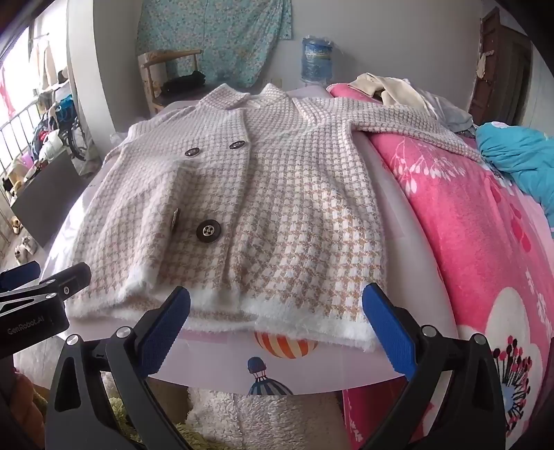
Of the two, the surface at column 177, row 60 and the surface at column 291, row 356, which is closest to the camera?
the surface at column 291, row 356
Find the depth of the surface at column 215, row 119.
about 40.2 cm
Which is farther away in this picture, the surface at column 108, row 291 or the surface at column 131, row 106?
the surface at column 131, row 106
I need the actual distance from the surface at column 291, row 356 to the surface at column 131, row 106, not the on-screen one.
about 188.9 cm
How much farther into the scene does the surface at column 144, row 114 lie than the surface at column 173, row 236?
about 117.2 cm
